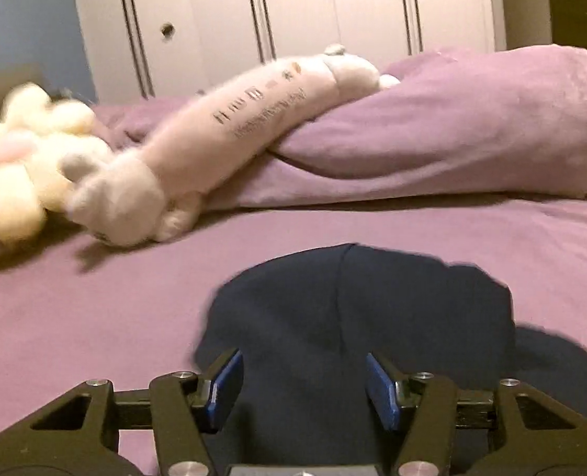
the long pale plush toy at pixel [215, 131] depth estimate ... 63cm.
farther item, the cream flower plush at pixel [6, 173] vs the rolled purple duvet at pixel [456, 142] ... The cream flower plush.
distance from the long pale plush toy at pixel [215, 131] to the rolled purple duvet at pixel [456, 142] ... 38cm.
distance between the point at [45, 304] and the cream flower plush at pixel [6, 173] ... 40cm.
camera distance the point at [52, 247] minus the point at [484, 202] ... 19cm.
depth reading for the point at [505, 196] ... 55cm.
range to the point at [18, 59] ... 169cm.
